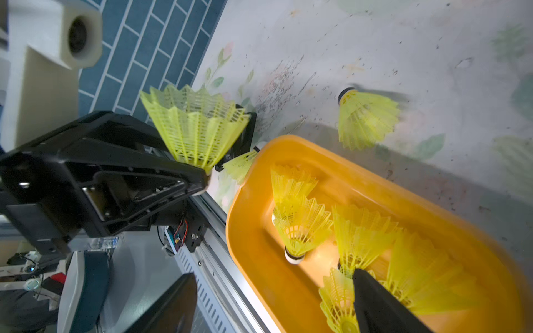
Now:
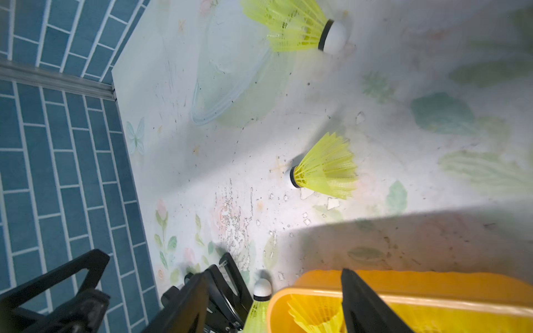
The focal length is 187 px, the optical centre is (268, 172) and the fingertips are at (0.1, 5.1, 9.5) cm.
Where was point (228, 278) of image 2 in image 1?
[243, 128]
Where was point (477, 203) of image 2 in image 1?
[492, 188]
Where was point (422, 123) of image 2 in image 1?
[517, 99]
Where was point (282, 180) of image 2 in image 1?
[346, 80]
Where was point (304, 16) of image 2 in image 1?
out of view
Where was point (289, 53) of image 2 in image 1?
out of view
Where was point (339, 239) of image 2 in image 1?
[351, 152]
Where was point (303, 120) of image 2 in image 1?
[411, 37]
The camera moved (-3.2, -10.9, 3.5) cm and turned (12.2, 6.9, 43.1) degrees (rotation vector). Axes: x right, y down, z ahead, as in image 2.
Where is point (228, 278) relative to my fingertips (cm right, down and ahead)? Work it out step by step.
Match in image 1: (243, 128)
Lens distortion: small, but non-square pixels can throw off triangulation
Depth by eye ≈ 31.1 cm
Right of the camera ≈ -6.6 cm
Down from the camera ≈ 16.5 cm
From the fingertips = (right, down, depth) - fingertips = (-6.6, 16.5, 31.1) - (0.1, 5.1, 9.5) = (-6.7, 11.4, 21.6) cm
Would closing now pinch that exact spot? no
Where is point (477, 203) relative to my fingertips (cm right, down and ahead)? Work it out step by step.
Match in image 1: (492, 188)
Lens distortion: small
Corrected for the turn = (492, 188) rotated by (-12.2, -6.9, -43.1) degrees = (410, 93)
Disparity in y = 93 - 203 = -110 px
Pixels from centre = 93 - 172 = -79 px
Depth = (focal length * move down - pixels from centre * move ahead) / disparity = (187 * (-10.9) - (-79) * 3.5) / (-110) = (-2038.3 - (-276.5)) / (-110) = -1761.8 / (-110) = 16.0 cm
Right of the camera ≈ 17.9 cm
Down from the camera ≈ 2.5 cm
From the fingertips = (right, down, depth) - fingertips = (17.9, 2.5, 16.0) - (0.1, 5.1, 9.5) = (17.8, -2.6, 6.5) cm
Would closing now pinch that exact spot? no
